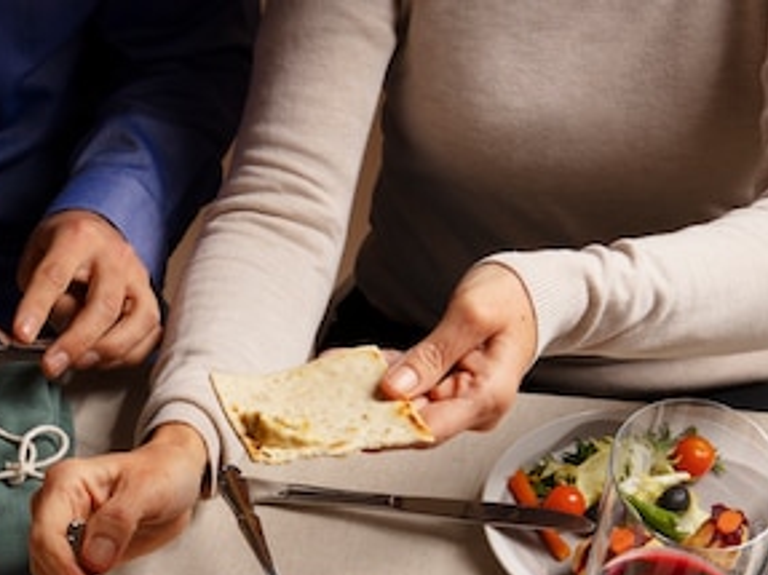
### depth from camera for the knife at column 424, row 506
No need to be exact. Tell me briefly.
4 ft from the camera.

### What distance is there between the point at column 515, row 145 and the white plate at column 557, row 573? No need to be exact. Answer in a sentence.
My estimate is 1 ft.

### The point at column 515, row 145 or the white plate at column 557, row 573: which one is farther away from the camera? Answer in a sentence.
My answer is the point at column 515, row 145.

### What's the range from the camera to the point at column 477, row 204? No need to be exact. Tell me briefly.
Around 5 ft.

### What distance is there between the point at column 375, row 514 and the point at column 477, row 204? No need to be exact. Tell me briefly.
1 ft

